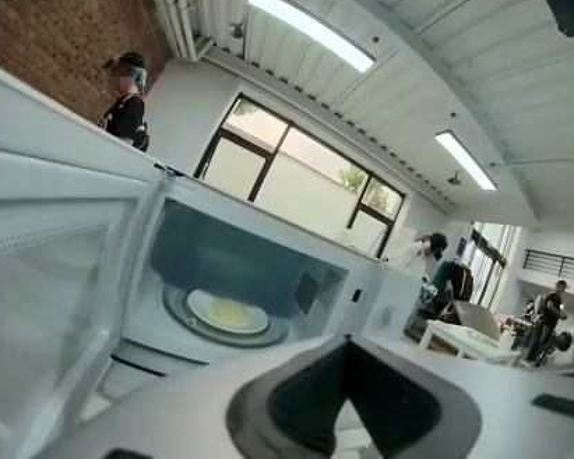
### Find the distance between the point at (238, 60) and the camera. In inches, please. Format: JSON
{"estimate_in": 92.4}

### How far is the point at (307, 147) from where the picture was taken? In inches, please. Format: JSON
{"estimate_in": 116.7}

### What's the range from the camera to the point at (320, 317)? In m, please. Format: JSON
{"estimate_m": 0.311}

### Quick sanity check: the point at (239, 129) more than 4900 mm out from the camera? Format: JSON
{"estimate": false}

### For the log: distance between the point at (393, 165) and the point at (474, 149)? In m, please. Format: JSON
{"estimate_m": 1.283}

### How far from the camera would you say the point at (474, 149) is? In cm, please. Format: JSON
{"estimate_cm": 167.3}

